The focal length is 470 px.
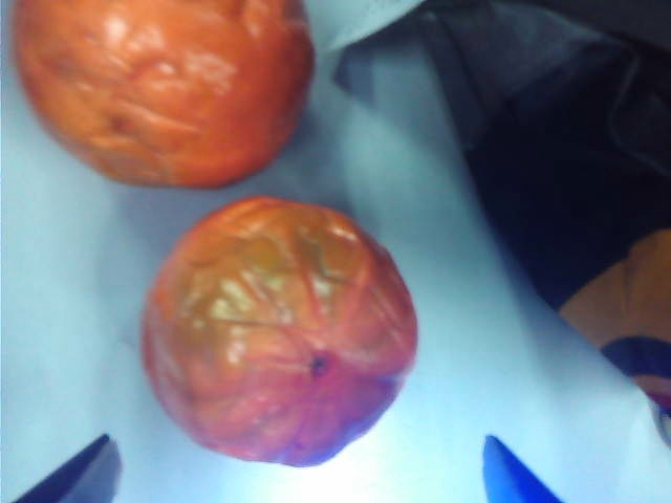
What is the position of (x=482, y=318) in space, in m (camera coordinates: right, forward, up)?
(0.062, 0.212, -0.029)

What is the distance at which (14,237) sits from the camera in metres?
0.150

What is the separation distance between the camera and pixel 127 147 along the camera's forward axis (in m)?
0.116

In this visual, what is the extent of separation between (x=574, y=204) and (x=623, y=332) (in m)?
0.044

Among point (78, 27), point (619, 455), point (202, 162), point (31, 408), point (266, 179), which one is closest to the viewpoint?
point (78, 27)

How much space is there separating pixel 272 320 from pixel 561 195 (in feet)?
0.367

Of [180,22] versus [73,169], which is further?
[73,169]

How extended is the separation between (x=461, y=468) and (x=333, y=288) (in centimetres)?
13.3

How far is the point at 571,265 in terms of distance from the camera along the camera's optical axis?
163 millimetres

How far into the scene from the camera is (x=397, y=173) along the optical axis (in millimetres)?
202

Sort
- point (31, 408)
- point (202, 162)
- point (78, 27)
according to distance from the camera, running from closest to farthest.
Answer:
point (78, 27), point (202, 162), point (31, 408)

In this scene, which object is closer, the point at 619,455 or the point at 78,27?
the point at 78,27

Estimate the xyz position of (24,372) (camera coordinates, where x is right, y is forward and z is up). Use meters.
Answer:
(-0.099, 0.148, -0.037)

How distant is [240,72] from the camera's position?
11.4 centimetres

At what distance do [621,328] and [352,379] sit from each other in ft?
0.283

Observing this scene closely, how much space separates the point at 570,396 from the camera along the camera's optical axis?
22.7 centimetres

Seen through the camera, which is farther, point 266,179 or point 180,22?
point 266,179

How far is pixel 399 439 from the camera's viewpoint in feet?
0.635

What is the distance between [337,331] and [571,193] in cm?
9.9

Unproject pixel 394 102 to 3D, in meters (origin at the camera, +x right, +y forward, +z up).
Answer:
(0.022, 0.204, 0.065)

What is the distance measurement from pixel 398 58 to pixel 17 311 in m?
0.171

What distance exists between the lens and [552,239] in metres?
0.172

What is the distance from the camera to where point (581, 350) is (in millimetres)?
232
